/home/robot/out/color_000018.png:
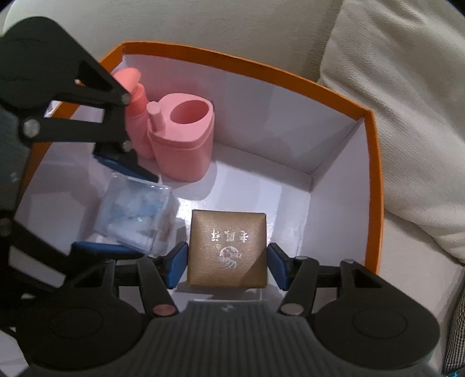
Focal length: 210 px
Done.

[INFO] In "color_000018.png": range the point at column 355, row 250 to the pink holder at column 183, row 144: 0.15 m
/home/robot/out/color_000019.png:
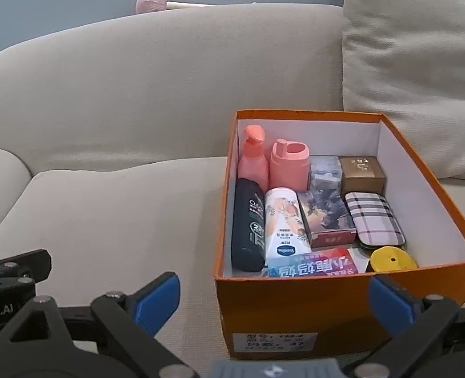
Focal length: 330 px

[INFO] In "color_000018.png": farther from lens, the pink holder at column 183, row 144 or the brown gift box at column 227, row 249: the pink holder
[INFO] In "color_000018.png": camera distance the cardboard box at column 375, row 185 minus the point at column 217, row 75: -0.04 m
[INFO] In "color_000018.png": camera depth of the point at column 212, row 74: 0.16 m
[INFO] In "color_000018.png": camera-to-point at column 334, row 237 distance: 0.15 m
